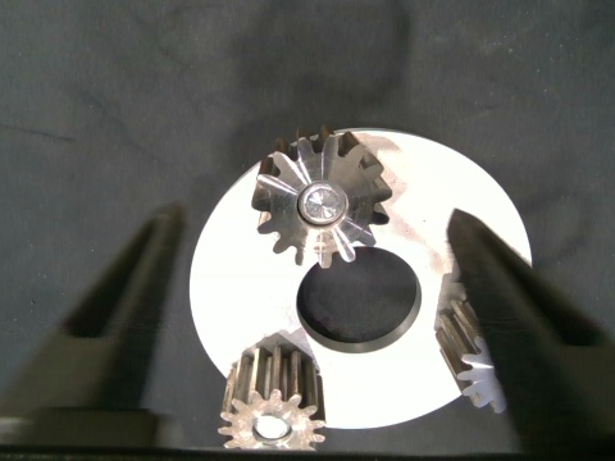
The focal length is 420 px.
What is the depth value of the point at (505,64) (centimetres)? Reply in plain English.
From the lens, the point at (505,64) is about 14.7 cm away.
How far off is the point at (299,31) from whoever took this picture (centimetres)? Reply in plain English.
Looking through the camera, the point at (299,31) is about 13.9 cm away.
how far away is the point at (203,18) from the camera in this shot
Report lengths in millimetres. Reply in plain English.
The distance from the camera to the point at (203,18) is 136 mm.
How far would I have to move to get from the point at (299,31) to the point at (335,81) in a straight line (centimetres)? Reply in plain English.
From the point at (299,31) to the point at (335,81) it is 2.0 cm.
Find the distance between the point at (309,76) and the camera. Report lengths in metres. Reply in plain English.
The point at (309,76) lies at roughly 0.145 m from the camera.
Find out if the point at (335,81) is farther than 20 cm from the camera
No
